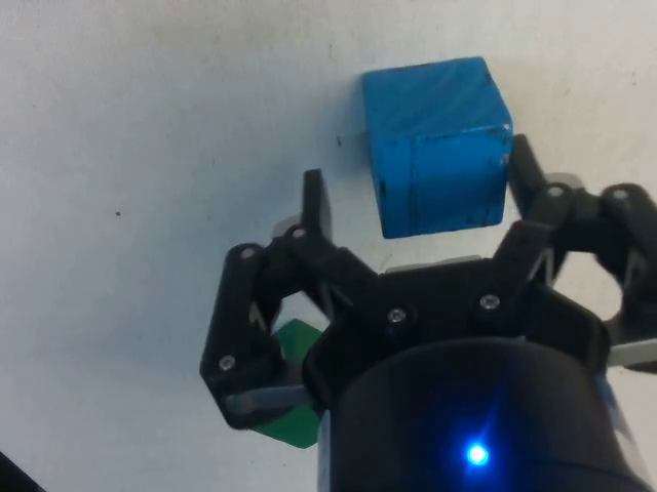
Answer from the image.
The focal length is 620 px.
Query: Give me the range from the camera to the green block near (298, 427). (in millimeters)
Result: About 365 millimeters.
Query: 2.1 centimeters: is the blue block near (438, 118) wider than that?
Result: Yes
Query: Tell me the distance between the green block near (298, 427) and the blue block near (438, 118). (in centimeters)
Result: Somewhere around 21.2 centimeters.
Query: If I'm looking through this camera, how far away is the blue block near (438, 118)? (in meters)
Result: I'd say 0.225 meters.
